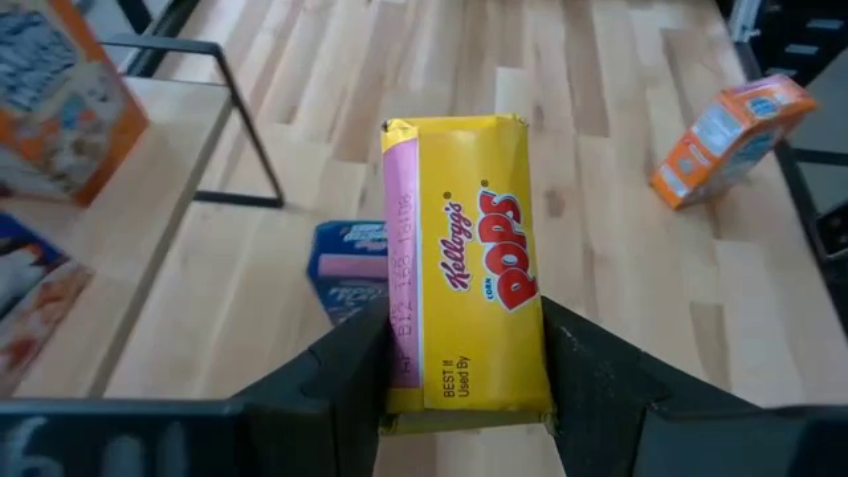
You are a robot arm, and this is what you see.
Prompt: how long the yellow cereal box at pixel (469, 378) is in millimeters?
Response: 66

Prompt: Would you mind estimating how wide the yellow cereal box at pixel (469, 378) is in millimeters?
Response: 30

